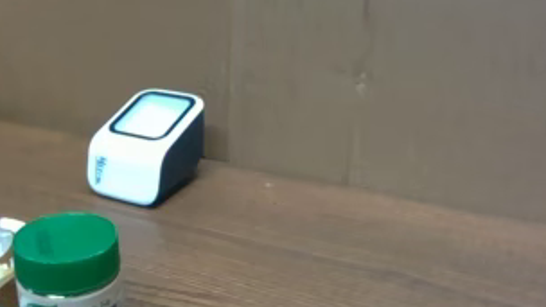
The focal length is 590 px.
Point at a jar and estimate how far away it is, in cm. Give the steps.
Position in the image: (67, 261)
Edges: (18, 298), (123, 286)
Size in the image = √((123 - 18)² + (298 - 286)²) = 106 px
Physical size ≈ 6.5 cm
Distance from the camera = focal length × physical size / size in the image = 590 × 6.5 / 106 = 36.2 cm
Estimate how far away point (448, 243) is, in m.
0.531
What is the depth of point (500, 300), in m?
0.448
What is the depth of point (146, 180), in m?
0.585
